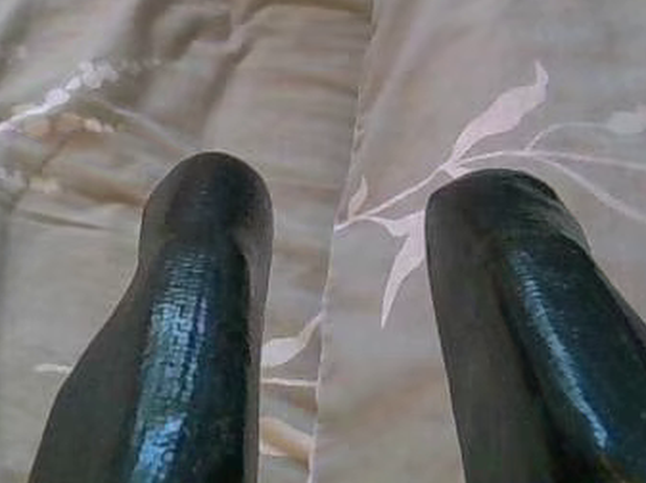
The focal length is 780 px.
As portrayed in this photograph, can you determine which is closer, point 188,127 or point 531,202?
point 531,202

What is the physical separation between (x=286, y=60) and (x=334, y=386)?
23.7 centimetres

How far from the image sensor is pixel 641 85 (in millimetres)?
363

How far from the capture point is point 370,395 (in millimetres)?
322

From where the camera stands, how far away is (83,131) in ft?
1.39

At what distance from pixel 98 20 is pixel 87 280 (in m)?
0.18

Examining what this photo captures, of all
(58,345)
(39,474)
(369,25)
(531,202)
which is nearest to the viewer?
(39,474)

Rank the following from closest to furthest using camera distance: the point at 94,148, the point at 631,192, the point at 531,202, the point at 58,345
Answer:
the point at 531,202, the point at 631,192, the point at 58,345, the point at 94,148

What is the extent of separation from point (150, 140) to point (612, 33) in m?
0.26

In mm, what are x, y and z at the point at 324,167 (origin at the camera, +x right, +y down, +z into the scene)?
(0, -44, 451)

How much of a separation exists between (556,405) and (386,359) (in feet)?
0.86

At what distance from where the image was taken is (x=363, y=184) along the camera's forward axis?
1.307ft

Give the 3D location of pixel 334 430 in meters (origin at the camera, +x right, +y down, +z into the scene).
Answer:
(0.004, 0.078, 0.331)

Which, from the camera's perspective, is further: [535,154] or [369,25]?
[369,25]

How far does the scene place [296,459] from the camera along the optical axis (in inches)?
14.08

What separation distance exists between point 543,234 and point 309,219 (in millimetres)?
350

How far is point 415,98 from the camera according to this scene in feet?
1.30

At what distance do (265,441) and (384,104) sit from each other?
0.19m

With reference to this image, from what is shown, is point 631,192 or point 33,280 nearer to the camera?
point 631,192

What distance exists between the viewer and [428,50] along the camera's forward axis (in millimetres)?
408

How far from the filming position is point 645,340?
70 mm

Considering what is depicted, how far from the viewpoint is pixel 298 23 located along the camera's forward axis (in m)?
0.51

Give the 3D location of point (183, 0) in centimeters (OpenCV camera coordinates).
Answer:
(-9.4, -16.0, 49.5)
